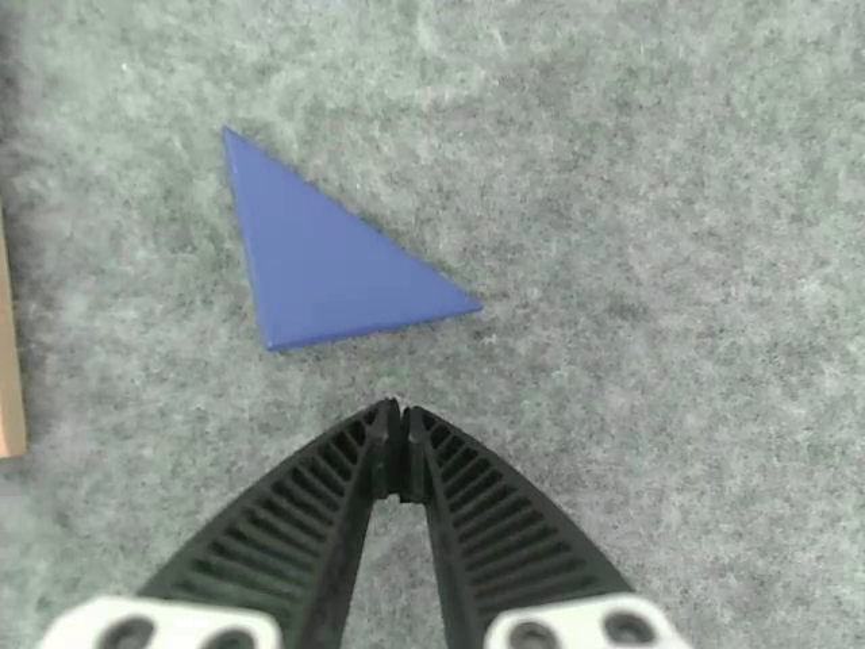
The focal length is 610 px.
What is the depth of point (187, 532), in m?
0.129
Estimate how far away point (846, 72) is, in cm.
16.4
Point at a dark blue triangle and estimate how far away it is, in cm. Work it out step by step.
Pixel: (318, 264)
Opposite edges: (265, 344), (354, 215)
Span in pixels = √((354 - 265)² + (344 - 215)²) = 157 px
Physical span ≈ 3.3 cm
Distance = focal length · physical span / span in pixels = 610 · 3.3 / 157 = 12.8 cm
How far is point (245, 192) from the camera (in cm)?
12.7
